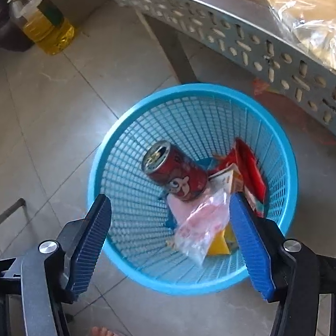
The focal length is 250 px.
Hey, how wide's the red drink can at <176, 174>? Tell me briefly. 5.9 centimetres, roughly.
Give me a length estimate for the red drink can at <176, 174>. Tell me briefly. I'd guess 10.7 centimetres.
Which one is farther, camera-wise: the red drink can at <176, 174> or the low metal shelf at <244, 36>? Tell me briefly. The red drink can lies farther out.
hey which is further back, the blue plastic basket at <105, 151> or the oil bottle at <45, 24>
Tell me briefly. It's the oil bottle.
